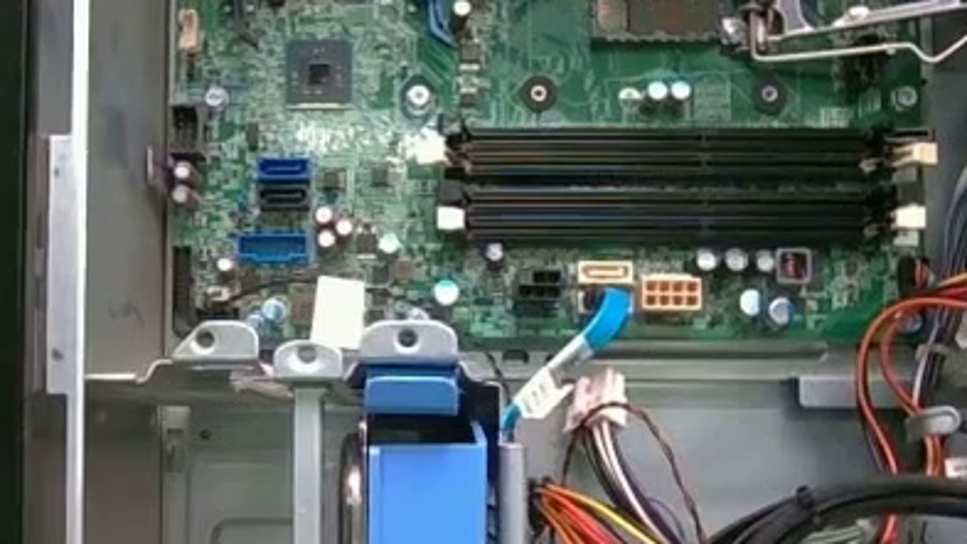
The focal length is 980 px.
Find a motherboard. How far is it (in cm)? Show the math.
Pixel: (473, 92)
Endpoints: (175, 71), (921, 71)
Span in pixels = 921 - 175 = 746 px
Actual span ≈ 24.4 cm
Distance from the camera = focal length · actual span / span in pixels = 980 · 24.4 / 746 = 32.1 cm
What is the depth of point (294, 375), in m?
0.17
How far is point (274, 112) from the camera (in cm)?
31.9
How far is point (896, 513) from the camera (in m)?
0.26
